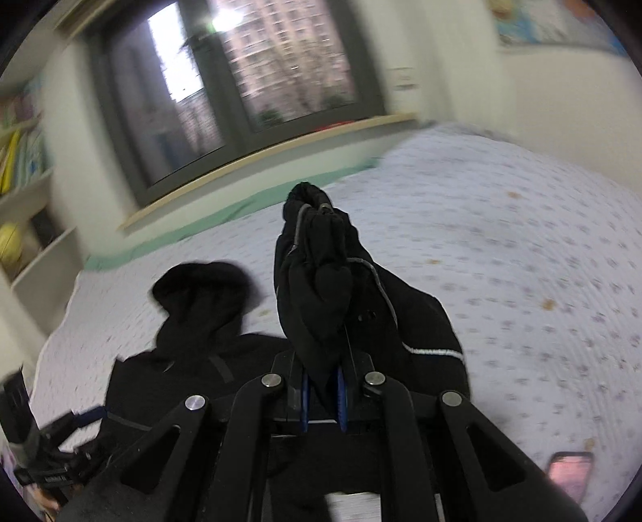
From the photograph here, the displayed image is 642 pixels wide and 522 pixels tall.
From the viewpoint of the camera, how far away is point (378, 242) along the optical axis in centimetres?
58.9

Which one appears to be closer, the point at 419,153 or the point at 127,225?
the point at 419,153

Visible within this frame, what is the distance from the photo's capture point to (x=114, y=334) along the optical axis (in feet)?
2.173

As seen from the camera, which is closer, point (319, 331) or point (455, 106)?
point (319, 331)

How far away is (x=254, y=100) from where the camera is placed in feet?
2.892

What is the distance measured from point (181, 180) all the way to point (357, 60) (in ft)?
3.142

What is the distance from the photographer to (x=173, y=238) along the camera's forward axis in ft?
3.347

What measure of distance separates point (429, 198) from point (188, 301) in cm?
65.1

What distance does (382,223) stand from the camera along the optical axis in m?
0.631

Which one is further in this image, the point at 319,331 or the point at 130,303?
the point at 130,303

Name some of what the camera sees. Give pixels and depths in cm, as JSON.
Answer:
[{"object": "hood", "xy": [200, 290], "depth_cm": 55.0}]

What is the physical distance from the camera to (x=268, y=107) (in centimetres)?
90.4

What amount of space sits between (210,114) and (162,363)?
3.272 feet

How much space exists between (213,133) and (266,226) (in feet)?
1.755

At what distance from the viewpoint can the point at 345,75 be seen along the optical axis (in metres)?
0.855

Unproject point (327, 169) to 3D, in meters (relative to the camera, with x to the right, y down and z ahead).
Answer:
(0.026, -0.355, 0.931)

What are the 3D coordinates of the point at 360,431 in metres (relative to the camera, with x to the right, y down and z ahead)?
(0.012, 0.053, 0.065)

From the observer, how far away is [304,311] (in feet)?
0.297
